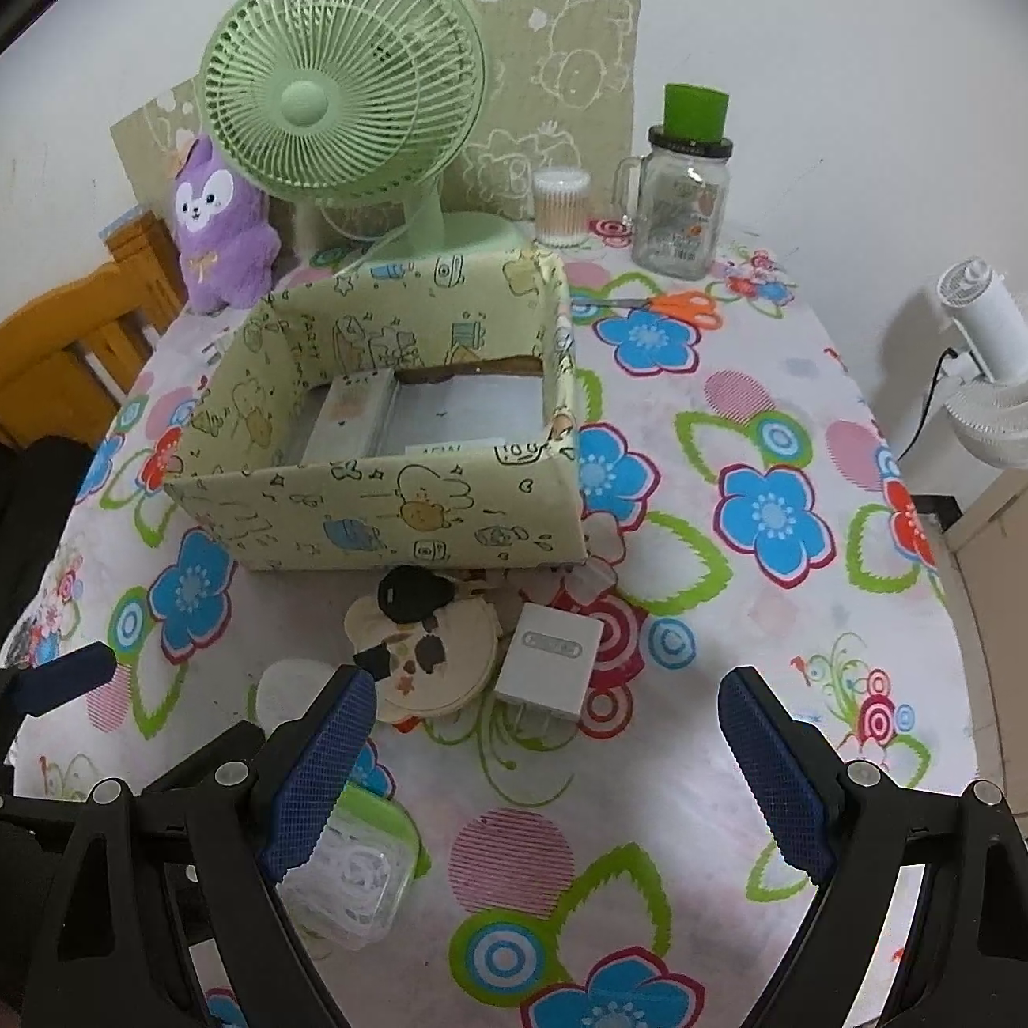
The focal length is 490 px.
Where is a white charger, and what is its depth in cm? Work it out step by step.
Pixel: (550, 661)
Edge pixels: (534, 709), (568, 612)
Size in pixels = sqrt((568 - 534)^2 + (709 - 612)^2) = 103 px
Real size ≈ 4.7 cm
Distance = focal length * real size / size in pixels = 490 * 4.7 / 103 = 22.4 cm
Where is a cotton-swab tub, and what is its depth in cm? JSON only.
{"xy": [562, 206], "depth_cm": 38.6}
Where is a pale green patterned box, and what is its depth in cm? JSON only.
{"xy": [392, 515], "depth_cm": 19.9}
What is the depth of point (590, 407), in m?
0.315
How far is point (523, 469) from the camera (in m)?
0.177
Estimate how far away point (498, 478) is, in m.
0.179
